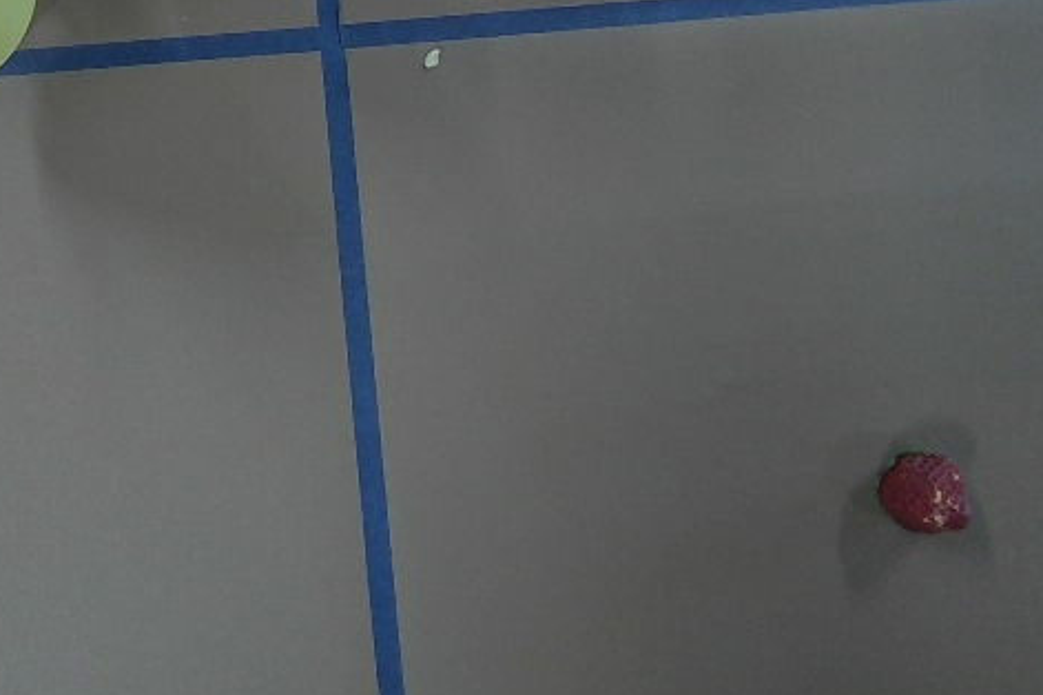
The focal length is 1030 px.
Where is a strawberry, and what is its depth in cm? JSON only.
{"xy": [922, 488], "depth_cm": 38.2}
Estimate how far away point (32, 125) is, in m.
0.400
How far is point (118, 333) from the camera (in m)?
0.396
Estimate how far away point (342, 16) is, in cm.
40.9
